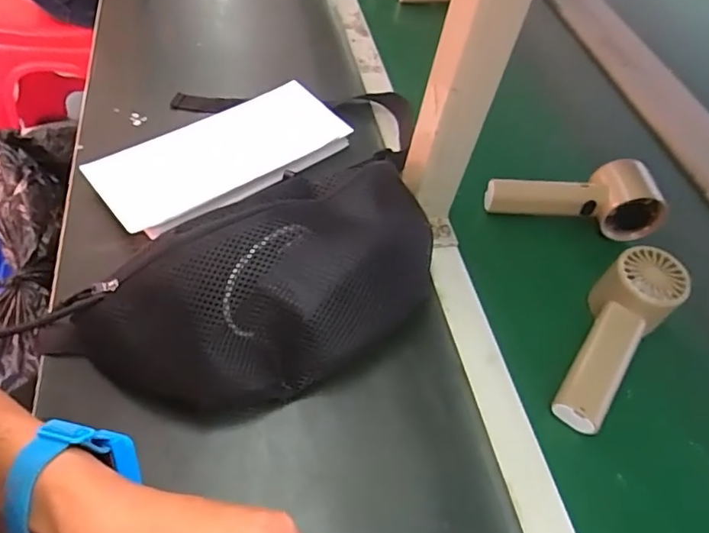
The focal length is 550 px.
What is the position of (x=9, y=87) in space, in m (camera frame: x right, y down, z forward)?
(-0.719, -0.373, 1.138)

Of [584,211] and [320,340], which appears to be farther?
[584,211]

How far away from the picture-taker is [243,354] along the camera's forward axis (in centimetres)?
37.1

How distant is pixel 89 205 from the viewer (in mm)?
481

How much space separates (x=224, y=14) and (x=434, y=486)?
0.642 meters

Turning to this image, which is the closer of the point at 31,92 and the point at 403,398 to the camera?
the point at 403,398

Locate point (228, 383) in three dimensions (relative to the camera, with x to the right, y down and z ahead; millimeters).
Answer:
(-85, 79, 371)

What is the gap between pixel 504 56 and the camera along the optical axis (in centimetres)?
38.2

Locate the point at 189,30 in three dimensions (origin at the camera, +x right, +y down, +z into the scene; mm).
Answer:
(-214, -305, 713)

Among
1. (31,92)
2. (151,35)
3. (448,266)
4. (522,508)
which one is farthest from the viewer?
(31,92)

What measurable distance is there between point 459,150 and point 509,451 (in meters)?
0.228

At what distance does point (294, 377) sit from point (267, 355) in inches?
1.02

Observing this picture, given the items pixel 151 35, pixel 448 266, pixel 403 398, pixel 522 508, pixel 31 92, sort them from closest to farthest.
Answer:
1. pixel 522 508
2. pixel 403 398
3. pixel 448 266
4. pixel 151 35
5. pixel 31 92

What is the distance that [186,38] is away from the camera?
0.708 metres

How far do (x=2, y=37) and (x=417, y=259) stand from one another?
1078 millimetres

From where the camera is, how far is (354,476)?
1.246ft

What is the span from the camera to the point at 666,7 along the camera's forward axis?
1.096 m

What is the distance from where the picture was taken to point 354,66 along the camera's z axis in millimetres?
651

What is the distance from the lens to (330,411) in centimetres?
39.6

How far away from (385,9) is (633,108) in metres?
0.354

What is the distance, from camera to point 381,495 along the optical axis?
1.225 feet

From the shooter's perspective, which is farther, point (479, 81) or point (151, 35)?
point (151, 35)

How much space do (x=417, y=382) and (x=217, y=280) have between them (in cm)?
16.1
